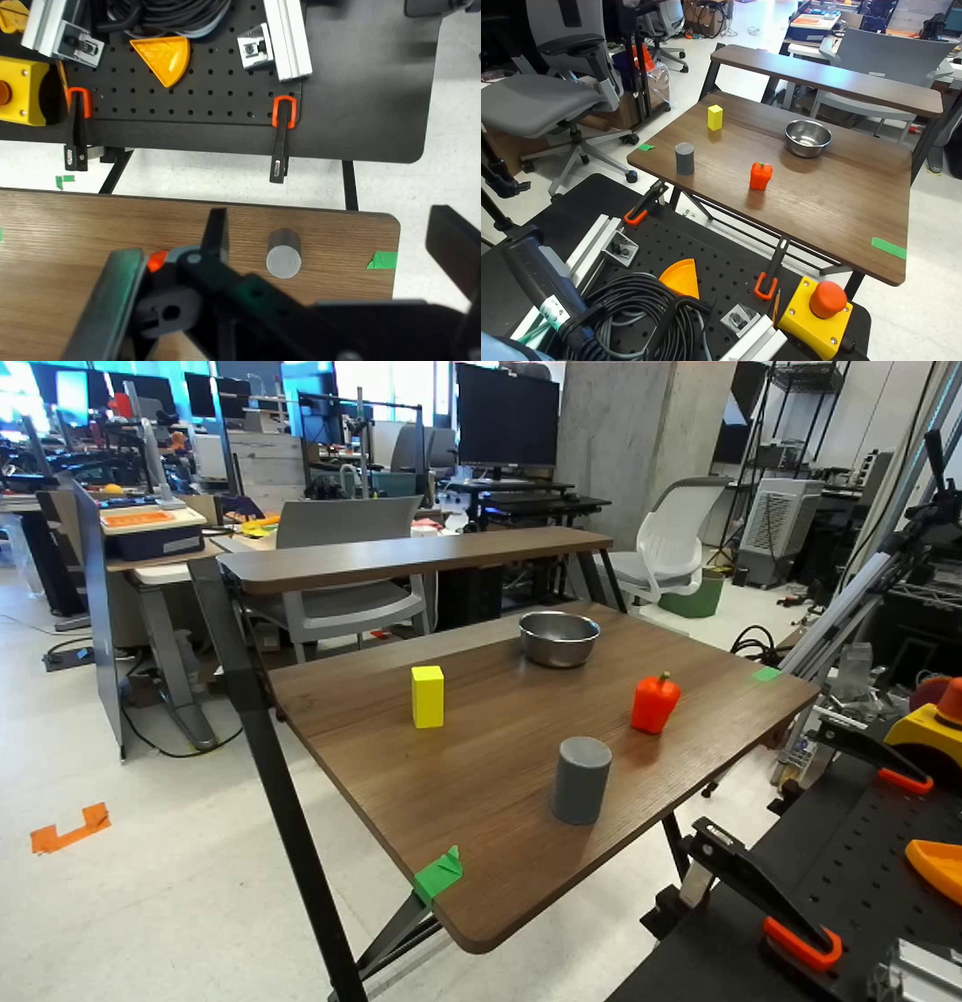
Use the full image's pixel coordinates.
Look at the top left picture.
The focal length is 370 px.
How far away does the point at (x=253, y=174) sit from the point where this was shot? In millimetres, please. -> 1202 mm
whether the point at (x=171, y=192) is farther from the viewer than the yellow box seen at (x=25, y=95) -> yes
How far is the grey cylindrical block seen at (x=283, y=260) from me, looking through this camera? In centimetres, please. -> 44.0 cm
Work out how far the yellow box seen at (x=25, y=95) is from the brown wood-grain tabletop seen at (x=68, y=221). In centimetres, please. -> 17.8 cm
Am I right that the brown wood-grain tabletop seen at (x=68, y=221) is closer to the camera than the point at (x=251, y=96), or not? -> no
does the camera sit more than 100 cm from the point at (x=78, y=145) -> no
